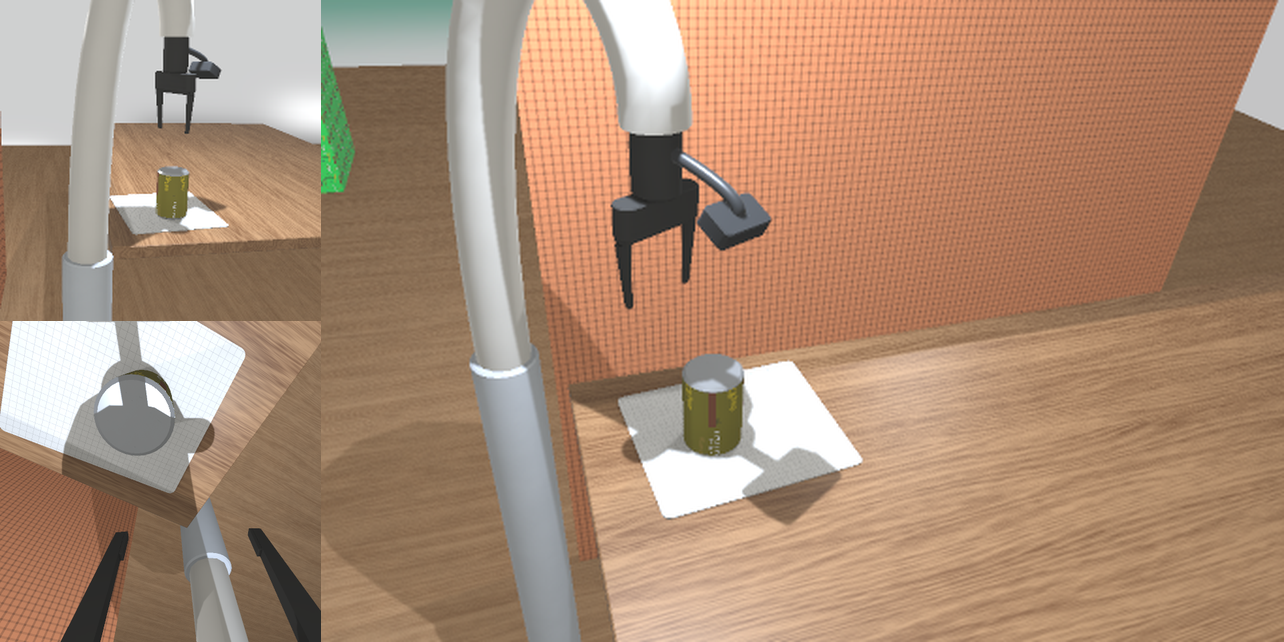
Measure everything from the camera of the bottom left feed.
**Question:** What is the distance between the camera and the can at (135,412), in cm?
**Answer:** I'd say 21.2 cm.

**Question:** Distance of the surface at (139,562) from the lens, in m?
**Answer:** Close to 1.557 m.

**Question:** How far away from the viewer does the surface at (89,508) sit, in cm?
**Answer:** Somewhere near 88.6 cm.

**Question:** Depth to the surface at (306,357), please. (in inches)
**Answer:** That's 11.1 in.

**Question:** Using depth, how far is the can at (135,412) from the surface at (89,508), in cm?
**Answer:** That's roughly 73.2 cm.

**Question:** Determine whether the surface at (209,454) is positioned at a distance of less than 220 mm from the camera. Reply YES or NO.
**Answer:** NO.

